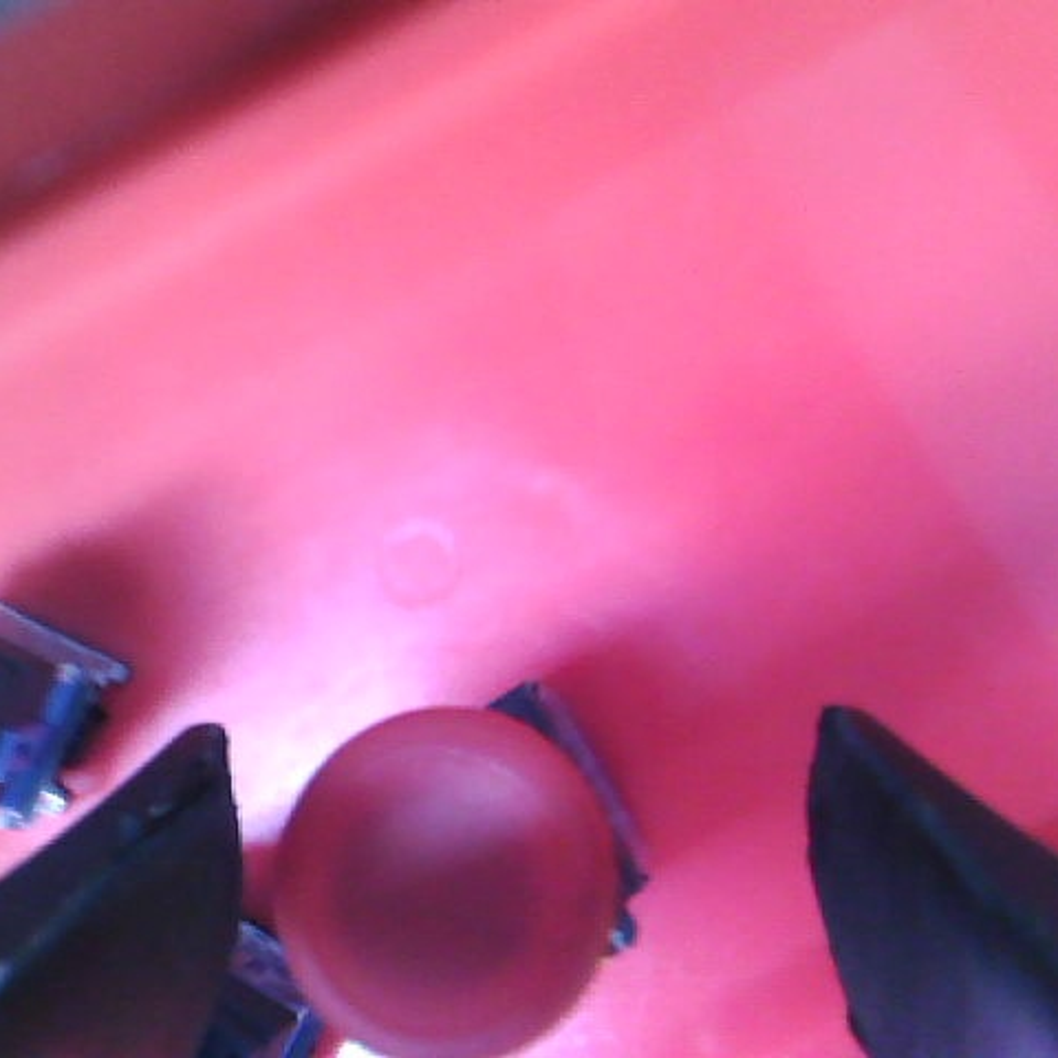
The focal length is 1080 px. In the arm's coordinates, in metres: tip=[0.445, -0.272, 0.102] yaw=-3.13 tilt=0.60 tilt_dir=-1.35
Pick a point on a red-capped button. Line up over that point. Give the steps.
Red-capped button: at (446, 876)
Going straight down, the gripper lands at: (545, 801)
Gap right in the image ≈ -0.011 m
Gap up in the image ≈ -0.008 m
Image right, in the arm's axes = (cos(yaw), sin(yaw)) = (cos(-3.13), sin(-3.13)) = (-1.000, -0.012)
Image up, in the arm's axes = (-sin(yaw), cos(yaw)) = (0.012, -1.000)
Move = gap right · image right + gap up · image up = -0.011 · (-1.000, -0.012) + (-0.008) · (0.012, -1.000) = (0.011, 0.008) m
New position = tip + move = (0.445, -0.272) + (0.011, 0.008) = (0.456, -0.264) m
Length of the move = √(0.011² + 0.008²) = 0.014 m
Lined up already (within 0.02 m)? 0.014 < 0.02, so yes
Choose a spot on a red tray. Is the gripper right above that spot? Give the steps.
Red tray: at (746, 333)
Going straight down, the gripper lands at: (545, 801)
Gap right in the image ≈ 0.029 m
Gap up in the image ≈ 0.080 m
Image right, in the arm's axes = (cos(yaw), sin(yaw)) = (cos(-3.13), sin(-3.13)) = (-1.000, -0.012)
Image up, in the arm's axes = (-sin(yaw), cos(yaw)) = (0.012, -1.000)
Move = gap right · image right + gap up · image up = 0.029 · (-1.000, -0.012) + 0.080 · (0.012, -1.000) = (-0.028, -0.080) m
New position = tip + move = (0.445, -0.272) + (-0.028, -0.080) = (0.417, -0.352) m
Length of the move = √((-0.028)² + (-0.080)²) = 0.085 m
Lined up (within 0.02 m)? 0.085 ≥ 0.02, so no
